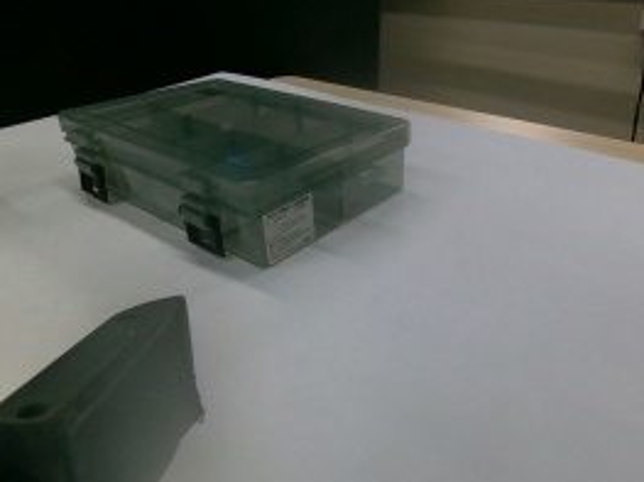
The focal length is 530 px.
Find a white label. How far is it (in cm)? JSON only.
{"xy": [290, 233], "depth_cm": 28.1}
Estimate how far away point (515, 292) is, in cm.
25.8
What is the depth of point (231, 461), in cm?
18.0
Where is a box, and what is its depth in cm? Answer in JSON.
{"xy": [199, 133], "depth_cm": 34.4}
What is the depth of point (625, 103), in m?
1.365
